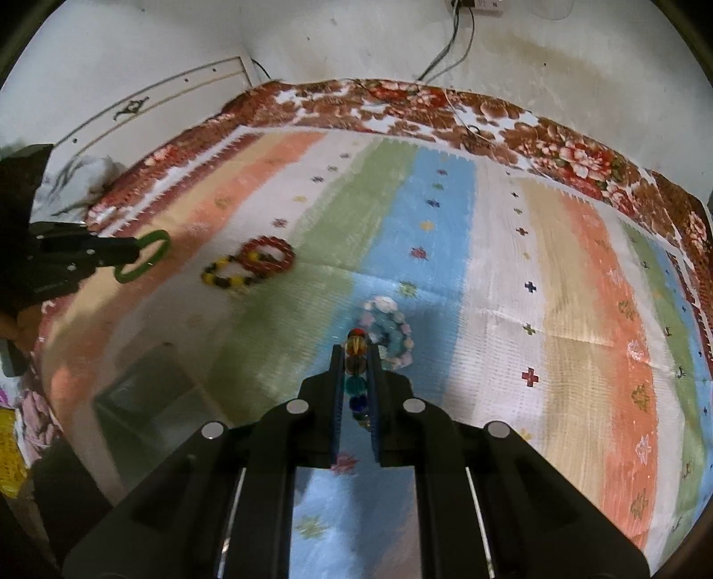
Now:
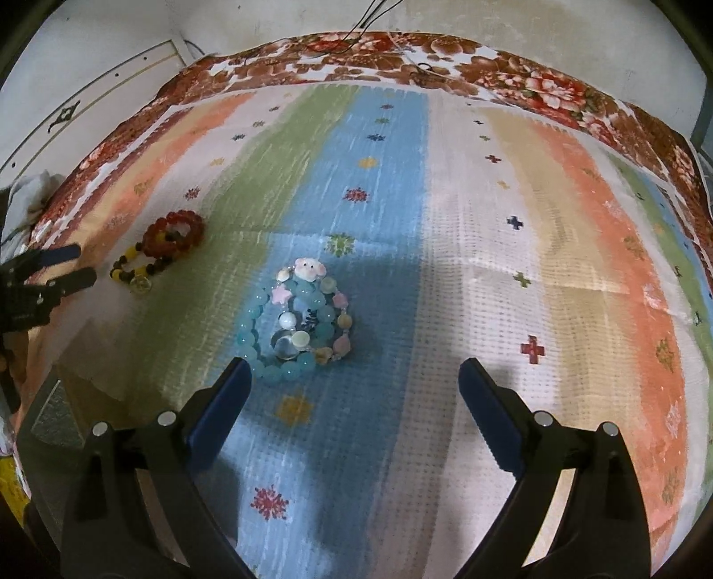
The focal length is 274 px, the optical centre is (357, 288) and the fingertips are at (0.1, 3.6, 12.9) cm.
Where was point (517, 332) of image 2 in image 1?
[520, 364]
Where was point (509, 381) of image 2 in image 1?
[511, 396]
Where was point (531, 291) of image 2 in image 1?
[535, 338]
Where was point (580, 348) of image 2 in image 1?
[565, 381]
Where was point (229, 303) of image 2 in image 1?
[320, 320]
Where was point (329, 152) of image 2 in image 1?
[397, 211]
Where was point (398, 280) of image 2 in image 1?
[445, 320]
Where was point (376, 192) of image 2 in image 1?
[433, 252]
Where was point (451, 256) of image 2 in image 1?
[481, 308]
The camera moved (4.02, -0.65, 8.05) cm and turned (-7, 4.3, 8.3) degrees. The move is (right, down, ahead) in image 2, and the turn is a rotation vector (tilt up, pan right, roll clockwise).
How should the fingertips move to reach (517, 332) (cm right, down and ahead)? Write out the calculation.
Same point in image 1: (520, 364)
Lens distortion: too large to triangulate
Estimated depth ~ 15.9 cm
Right of the camera ~ 10.7 cm
Down from the camera ~ 3.0 cm
Offset = (right, down, depth) - fingertips = (10.7, 3.0, 15.9) - (0.1, 3.6, 12.9) = (10.6, -0.6, 3.0) cm
Between the fingers? no
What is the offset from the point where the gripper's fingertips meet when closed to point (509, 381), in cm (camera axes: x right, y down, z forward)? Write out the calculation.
Same point in image 1: (511, 396)
Lens distortion: too large to triangulate
Estimated depth ~ 14.2 cm
Right of the camera ~ 9.4 cm
Down from the camera ~ 5.7 cm
Offset = (right, down, depth) - fingertips = (9.4, 5.7, 14.2) - (0.1, 3.6, 12.9) = (9.3, 2.1, 1.3) cm
Between the fingers? no
